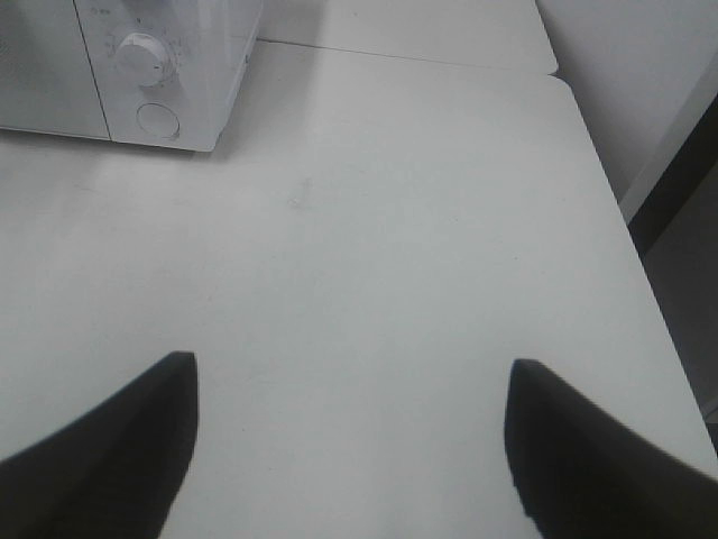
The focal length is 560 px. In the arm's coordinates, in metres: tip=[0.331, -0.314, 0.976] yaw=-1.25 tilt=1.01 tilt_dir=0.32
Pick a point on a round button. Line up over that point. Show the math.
Round button: pixel (158, 120)
Where the gripper would land: below the image
Error right in the image ≈ -0.165 m
Error up in the image ≈ 0.339 m
Image right, in the arm's axes = (cos(yaw), sin(yaw)) = (cos(-1.25), sin(-1.25)) = (0.315, -0.949)
Image up, in the arm's axes = (-sin(yaw), cos(yaw)) = (0.949, 0.315)
Move = error right * image right + error up * image up = -0.165 * (0.315, -0.949) + 0.339 * (0.949, 0.315) = (0.270, 0.263) m
Goal = tip + move = (0.331, -0.314) + (0.270, 0.263) = (0.601, -0.051) m
Distance to move = sqrt(0.270^2 + 0.263^2) = 0.377 m
Lined up to begin with (within 0.02 m)? 0.377 >= 0.02, so no
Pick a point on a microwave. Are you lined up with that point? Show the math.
Microwave: pixel (138, 72)
Where the gripper would land: below the image
Error right in the image ≈ -0.165 m
Error up in the image ≈ 0.331 m
Image right, in the arm's axes = (cos(yaw), sin(yaw)) = (cos(-1.25), sin(-1.25)) = (0.315, -0.949)
Image up, in the arm's axes = (-sin(yaw), cos(yaw)) = (0.949, 0.315)
Move = error right * image right + error up * image up = -0.165 * (0.315, -0.949) + 0.331 * (0.949, 0.315) = (0.262, 0.261) m
Goal = tip + move = (0.331, -0.314) + (0.262, 0.261) = (0.593, -0.053) m
Distance to move = sqrt(0.262^2 + 0.261^2) = 0.370 m
Lined up (within 0.02 m)? 0.370 >= 0.02, so no
